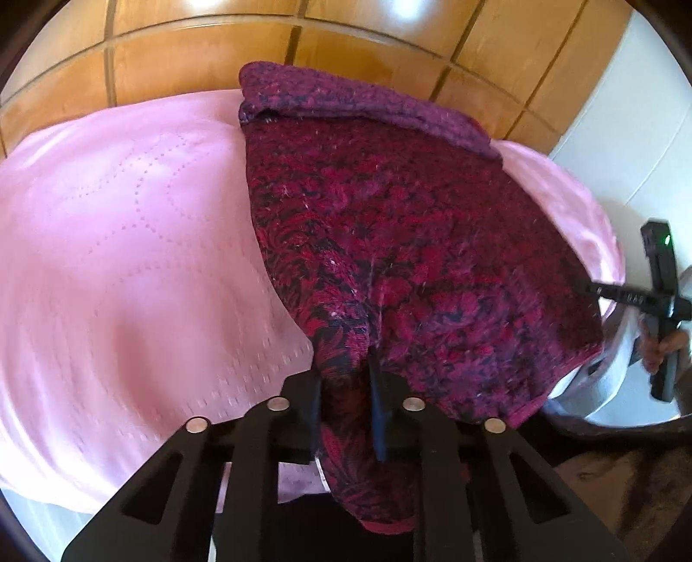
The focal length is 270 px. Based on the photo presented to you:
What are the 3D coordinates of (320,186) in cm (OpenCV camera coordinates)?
(-1.9, -7.6, 19.5)

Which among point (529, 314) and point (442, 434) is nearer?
point (442, 434)

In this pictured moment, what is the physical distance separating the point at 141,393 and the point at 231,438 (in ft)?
0.243

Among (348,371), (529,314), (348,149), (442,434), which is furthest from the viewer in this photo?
(348,149)

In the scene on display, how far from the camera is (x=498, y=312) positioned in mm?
169

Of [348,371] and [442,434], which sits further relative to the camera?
[348,371]

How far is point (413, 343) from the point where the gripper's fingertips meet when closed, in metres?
0.043

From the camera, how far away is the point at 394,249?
183 mm

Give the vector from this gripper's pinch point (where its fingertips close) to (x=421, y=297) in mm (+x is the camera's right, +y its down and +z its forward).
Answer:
(48, -27, 31)

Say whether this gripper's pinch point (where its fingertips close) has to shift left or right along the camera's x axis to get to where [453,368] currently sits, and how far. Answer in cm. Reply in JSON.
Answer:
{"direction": "right", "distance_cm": 6.5}

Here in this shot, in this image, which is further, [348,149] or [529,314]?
[348,149]

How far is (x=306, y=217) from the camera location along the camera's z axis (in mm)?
159

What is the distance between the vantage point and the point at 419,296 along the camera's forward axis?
0.533 ft

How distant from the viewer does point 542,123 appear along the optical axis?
2.061 feet

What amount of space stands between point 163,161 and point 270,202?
12.5 cm

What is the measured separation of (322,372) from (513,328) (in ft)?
0.476

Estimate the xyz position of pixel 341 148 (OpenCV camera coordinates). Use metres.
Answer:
(-0.004, -0.132, 0.236)

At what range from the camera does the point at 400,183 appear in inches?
8.97

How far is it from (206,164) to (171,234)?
0.080 metres

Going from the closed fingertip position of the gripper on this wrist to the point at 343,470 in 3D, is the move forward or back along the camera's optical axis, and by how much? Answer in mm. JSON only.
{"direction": "back", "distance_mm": 44}

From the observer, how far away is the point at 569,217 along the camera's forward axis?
1.375ft

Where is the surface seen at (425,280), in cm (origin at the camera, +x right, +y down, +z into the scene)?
(5.3, -0.3, 17.2)

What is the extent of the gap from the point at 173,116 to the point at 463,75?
0.654 metres

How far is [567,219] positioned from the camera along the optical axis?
406mm

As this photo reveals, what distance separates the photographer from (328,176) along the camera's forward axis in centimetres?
20.6

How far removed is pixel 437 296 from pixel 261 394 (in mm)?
119

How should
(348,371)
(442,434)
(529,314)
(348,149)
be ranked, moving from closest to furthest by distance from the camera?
(442,434)
(348,371)
(529,314)
(348,149)
